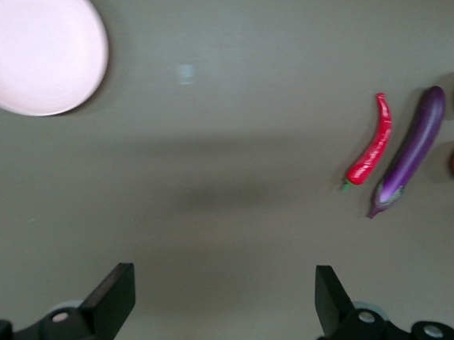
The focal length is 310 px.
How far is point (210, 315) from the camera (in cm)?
57.5
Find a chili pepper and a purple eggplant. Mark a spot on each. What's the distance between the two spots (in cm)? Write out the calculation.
Chili pepper: pixel (360, 170), depth ~ 52.1 cm
Purple eggplant: pixel (425, 127), depth ~ 50.5 cm
Difference in the image plane ~ 12.7 cm
Depth difference = 52.1 - 50.5 = 1.6 cm
Total distance = sqrt(difference in the image plane**2 + depth difference**2) = sqrt(12.7**2 + 1.6**2) = 12.8 cm
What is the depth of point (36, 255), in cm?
51.8
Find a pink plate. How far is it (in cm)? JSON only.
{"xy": [48, 40], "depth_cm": 44.6}
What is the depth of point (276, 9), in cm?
47.7
